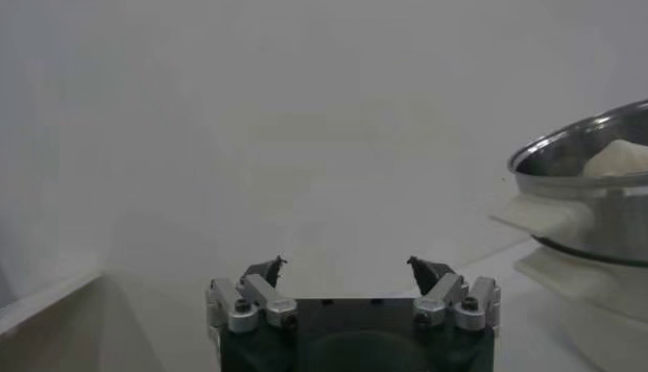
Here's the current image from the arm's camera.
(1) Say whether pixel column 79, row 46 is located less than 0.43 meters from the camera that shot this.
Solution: no
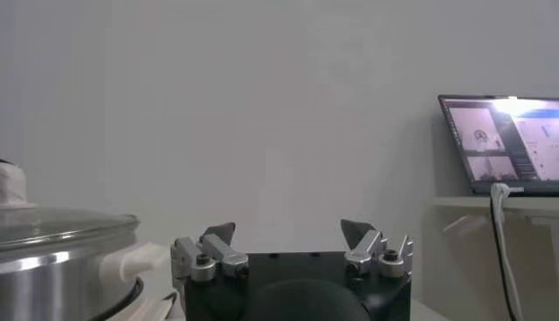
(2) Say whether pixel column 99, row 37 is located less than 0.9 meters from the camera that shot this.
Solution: yes
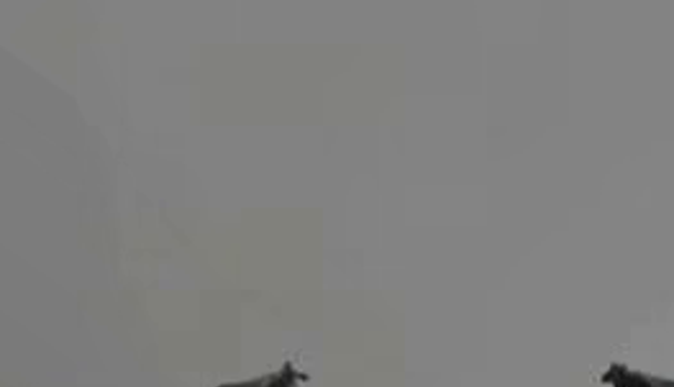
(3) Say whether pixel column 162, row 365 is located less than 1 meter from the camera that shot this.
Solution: yes
